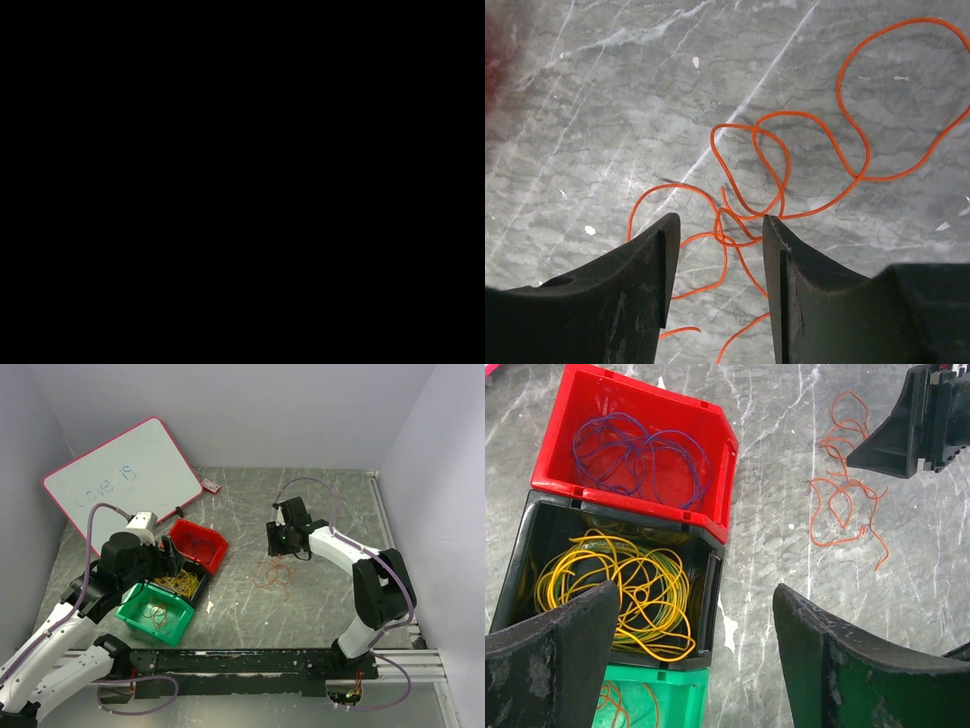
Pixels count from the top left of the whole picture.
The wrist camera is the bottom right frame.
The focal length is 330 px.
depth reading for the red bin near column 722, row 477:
13.6 inches
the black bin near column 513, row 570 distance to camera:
8.8 inches
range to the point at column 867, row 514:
18.3 inches
